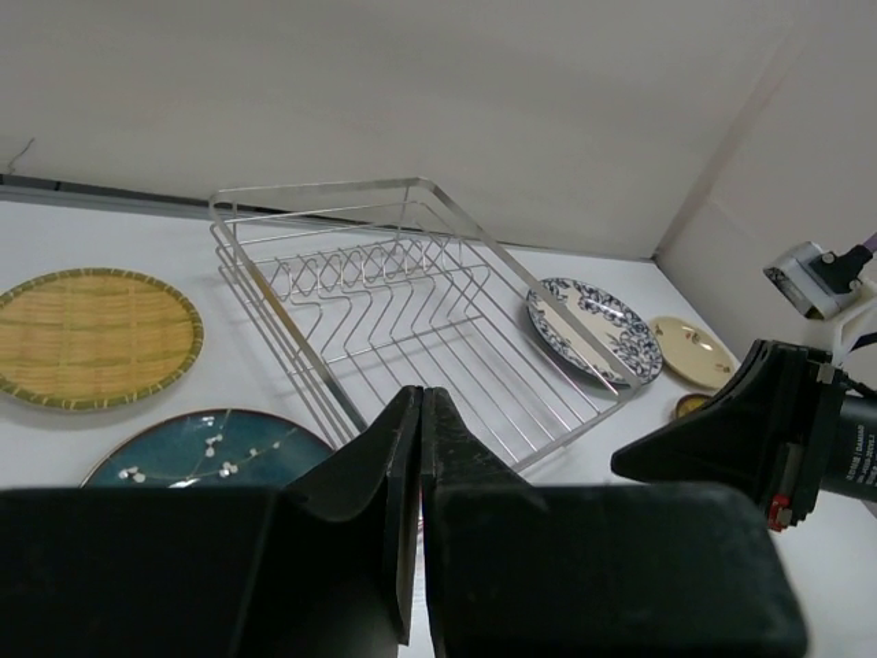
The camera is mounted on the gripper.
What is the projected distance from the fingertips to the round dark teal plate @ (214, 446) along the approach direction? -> Around 134 millimeters forward.
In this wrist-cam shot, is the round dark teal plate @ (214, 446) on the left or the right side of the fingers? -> Easy: left.
